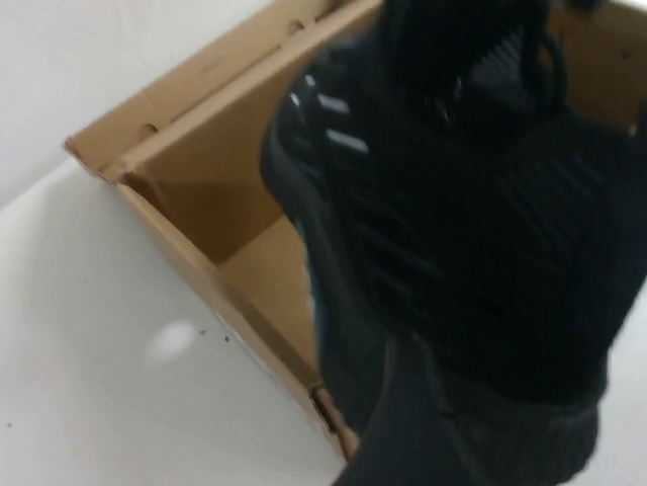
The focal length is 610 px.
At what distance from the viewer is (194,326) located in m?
0.473

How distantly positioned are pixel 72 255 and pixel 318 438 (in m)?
0.291

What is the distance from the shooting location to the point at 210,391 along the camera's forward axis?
43.7 centimetres

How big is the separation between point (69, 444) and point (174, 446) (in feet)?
0.265

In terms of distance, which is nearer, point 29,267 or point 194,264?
point 194,264

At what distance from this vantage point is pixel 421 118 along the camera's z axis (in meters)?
0.204

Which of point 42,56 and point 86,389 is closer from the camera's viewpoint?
point 86,389

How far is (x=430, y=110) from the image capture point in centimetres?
20.6

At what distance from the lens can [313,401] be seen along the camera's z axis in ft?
0.962

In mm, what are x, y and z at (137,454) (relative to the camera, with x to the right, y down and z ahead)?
(-124, 135, 422)

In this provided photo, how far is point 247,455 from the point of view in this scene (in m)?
0.403

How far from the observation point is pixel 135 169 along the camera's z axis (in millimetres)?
410

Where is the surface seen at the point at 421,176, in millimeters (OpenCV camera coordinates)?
(32, -25, 194)

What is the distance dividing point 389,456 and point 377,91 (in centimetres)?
16.3

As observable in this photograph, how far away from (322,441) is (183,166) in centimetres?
20.8

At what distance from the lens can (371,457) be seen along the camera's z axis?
0.220 feet

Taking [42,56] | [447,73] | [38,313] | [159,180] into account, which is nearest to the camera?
[447,73]

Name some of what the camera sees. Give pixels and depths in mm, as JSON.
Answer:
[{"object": "shoe", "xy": [455, 203], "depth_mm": 189}]
